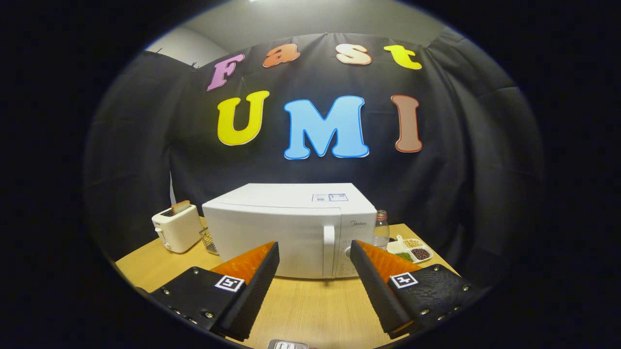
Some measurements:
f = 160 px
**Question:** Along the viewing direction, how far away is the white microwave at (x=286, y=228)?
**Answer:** approximately 285 millimetres

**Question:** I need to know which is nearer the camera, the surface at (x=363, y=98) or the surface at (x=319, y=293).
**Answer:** the surface at (x=319, y=293)

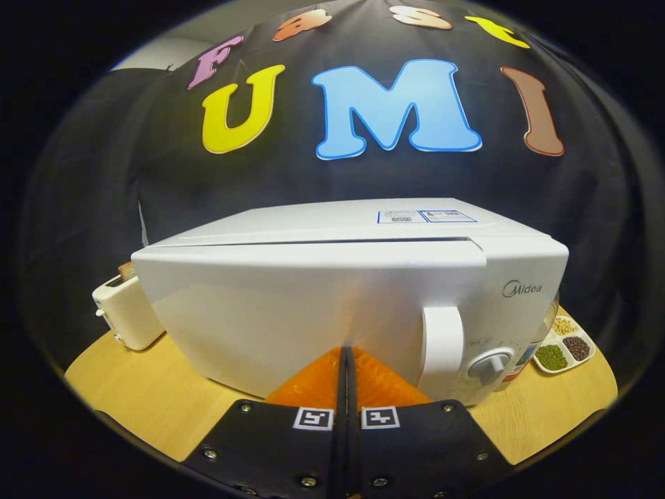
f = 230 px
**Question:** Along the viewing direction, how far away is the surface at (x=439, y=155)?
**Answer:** approximately 381 millimetres

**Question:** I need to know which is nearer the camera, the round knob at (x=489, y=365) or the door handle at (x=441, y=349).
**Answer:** the door handle

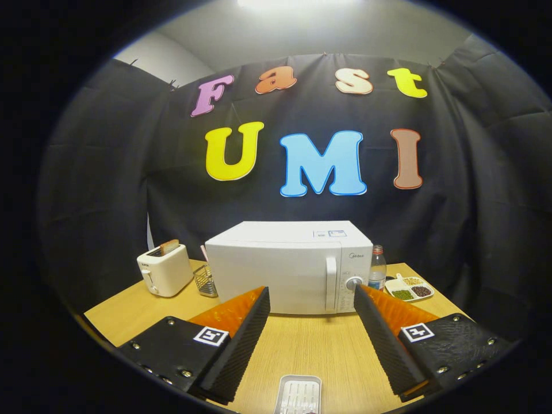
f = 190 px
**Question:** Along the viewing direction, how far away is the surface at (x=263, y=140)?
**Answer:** approximately 798 millimetres

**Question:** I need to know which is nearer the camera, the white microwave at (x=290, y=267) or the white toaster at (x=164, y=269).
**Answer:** the white microwave

